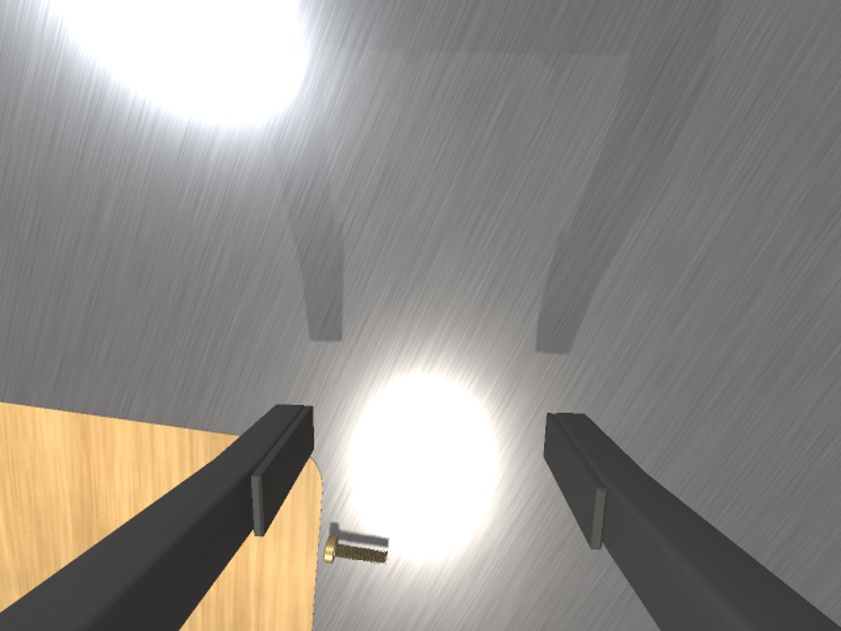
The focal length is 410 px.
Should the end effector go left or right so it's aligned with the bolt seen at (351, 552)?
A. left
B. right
A.
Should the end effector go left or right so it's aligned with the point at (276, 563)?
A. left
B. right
A.
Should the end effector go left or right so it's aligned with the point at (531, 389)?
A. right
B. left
A.
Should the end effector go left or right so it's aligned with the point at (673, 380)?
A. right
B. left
A.
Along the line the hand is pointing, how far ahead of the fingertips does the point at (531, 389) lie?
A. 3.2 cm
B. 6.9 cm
A.
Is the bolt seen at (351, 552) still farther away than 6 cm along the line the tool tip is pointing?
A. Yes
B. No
B.
